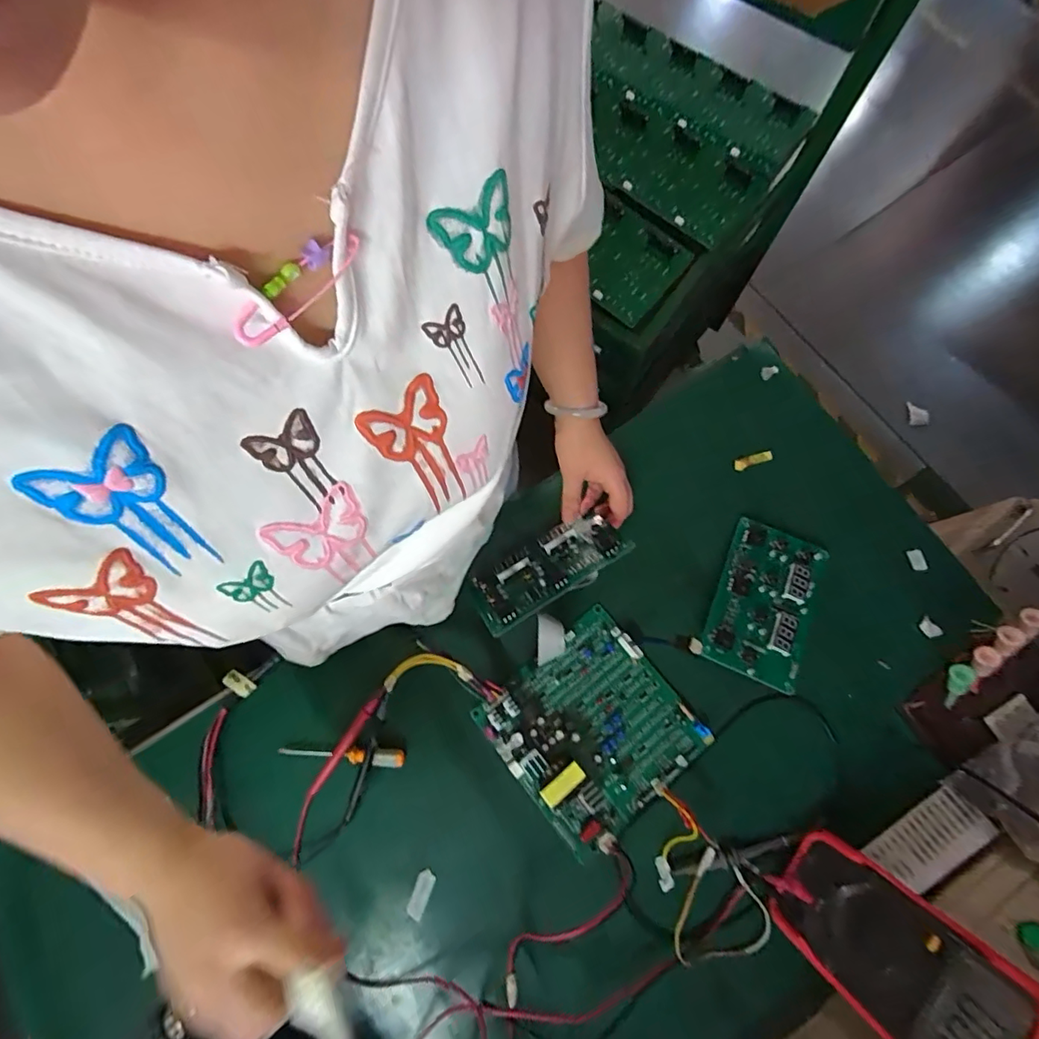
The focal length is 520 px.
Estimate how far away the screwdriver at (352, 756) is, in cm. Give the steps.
Edges: (278, 753), (405, 756)
Actual span parallel to the image plane ≈ 12.9 cm
Span in the image = √((405 - 278)² + (756 - 753)²) = 127 px
Distance from the camera = focal length × actual span / span in the image = 520 × 12.9 / 127 = 52.8 cm
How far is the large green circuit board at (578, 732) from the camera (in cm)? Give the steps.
Edges: (526, 669), (645, 807)
Actual span parallel to the image plane ≈ 18.1 cm
Span in the image = √((645 - 526)² + (807 - 669)²) = 182 px
Distance from the camera = focal length × actual span / span in the image = 520 × 18.1 / 182 = 51.7 cm
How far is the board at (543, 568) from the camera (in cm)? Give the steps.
Edges: (478, 612), (616, 528)
Actual span parallel to the image plane ≈ 17.0 cm
Span in the image = √((616 - 478)² + (612 - 528)²) = 162 px
Distance from the camera = focal length × actual span / span in the image = 520 × 17.0 / 162 = 54.6 cm
